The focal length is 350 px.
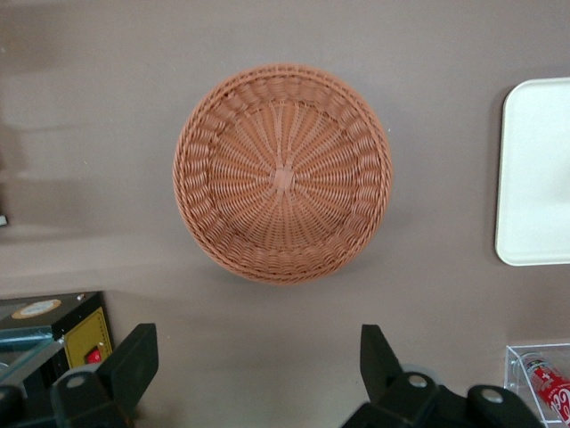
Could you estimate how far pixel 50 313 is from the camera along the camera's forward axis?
484 millimetres

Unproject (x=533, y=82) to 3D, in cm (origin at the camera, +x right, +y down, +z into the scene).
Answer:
(33.8, -18.7, 47.3)

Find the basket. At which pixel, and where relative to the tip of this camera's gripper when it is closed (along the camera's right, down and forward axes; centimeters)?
(283,174), offset (0.7, -11.7, 34.3)

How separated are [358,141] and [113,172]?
0.369m

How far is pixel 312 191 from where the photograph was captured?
1.672ft

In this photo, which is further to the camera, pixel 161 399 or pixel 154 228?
pixel 161 399

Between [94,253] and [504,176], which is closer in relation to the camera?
[504,176]

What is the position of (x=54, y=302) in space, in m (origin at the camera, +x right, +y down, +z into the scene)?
(-0.355, 0.128, 0.523)

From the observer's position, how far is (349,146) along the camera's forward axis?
0.494 m

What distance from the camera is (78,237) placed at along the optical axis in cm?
54.7

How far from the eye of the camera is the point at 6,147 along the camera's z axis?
52.4 centimetres

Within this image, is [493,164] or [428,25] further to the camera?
[493,164]

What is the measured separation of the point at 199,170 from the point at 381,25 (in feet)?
1.060

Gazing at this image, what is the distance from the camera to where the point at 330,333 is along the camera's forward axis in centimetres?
55.9

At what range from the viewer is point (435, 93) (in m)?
0.485

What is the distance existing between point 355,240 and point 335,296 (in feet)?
0.386

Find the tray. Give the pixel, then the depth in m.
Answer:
(535, 169), 0.495 m

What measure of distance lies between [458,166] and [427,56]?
0.525 feet

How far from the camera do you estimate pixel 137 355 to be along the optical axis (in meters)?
0.129
